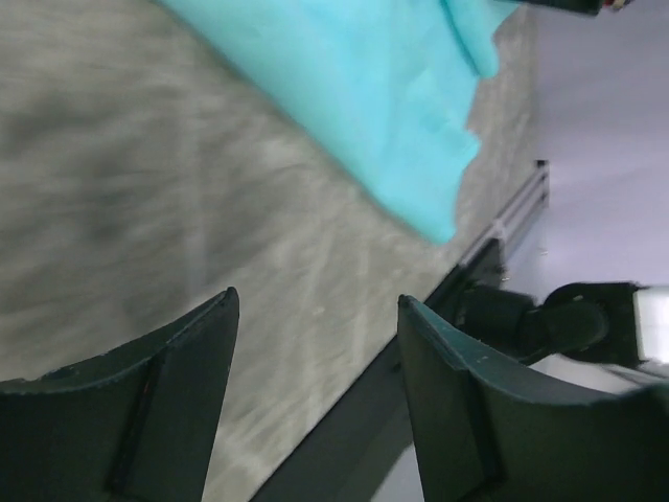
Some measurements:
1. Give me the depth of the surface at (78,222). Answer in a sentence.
It's roughly 145 mm from the lens.
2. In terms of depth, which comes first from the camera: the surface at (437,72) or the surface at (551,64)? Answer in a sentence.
The nearer one is the surface at (437,72).
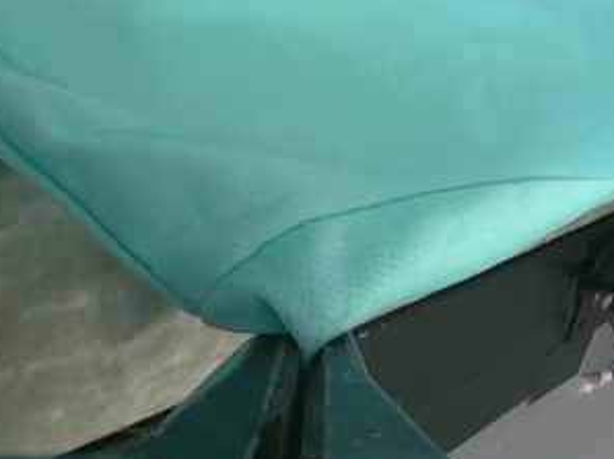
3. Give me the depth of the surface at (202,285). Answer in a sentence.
It's roughly 152 mm from the lens.
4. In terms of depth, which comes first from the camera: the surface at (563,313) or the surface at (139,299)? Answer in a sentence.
The nearer one is the surface at (139,299).
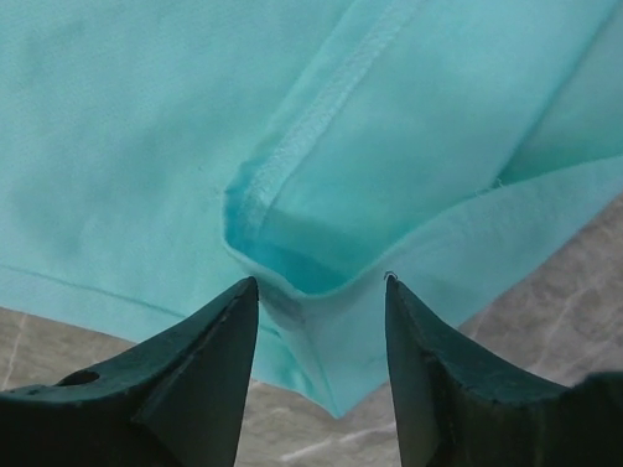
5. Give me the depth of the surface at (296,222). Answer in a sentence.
It's roughly 176 mm from the lens.
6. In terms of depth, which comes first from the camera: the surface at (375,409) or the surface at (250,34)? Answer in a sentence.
The nearer one is the surface at (250,34).
